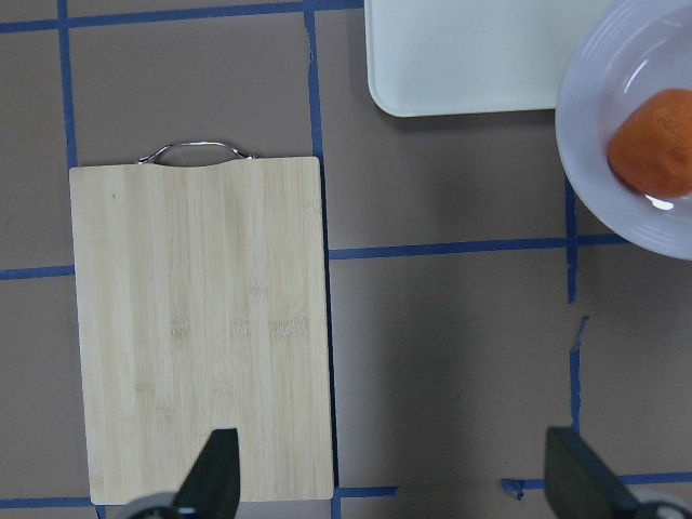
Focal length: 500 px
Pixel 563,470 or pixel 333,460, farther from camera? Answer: Pixel 333,460.
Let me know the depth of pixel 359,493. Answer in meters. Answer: Approximately 0.499 m.
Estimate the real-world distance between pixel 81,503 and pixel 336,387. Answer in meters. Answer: Approximately 0.285 m.
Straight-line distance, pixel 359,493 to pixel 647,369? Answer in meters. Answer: Approximately 0.305 m.
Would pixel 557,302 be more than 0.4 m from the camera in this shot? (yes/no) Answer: Yes.
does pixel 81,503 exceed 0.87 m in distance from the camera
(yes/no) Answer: No.
